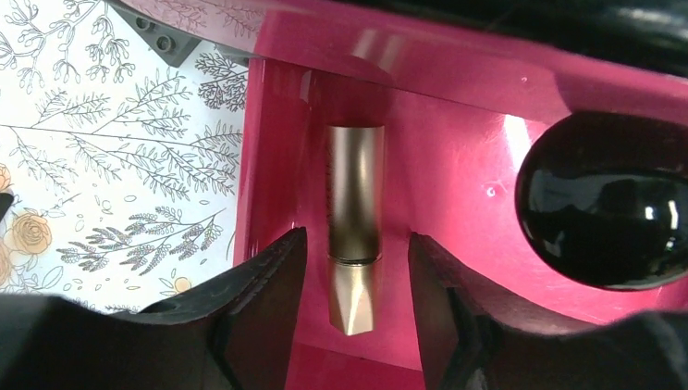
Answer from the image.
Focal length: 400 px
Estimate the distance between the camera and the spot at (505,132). 5.5 inches.
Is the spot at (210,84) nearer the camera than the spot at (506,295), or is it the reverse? The spot at (506,295).
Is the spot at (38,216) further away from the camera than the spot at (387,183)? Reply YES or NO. YES.
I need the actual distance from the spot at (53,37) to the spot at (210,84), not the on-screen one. 3.9 inches.
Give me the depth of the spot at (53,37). 9.4 inches.
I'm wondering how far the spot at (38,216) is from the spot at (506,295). 11.2 inches.
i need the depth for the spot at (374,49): 2.4 inches.
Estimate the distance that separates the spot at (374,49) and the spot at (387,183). 3.8 inches.
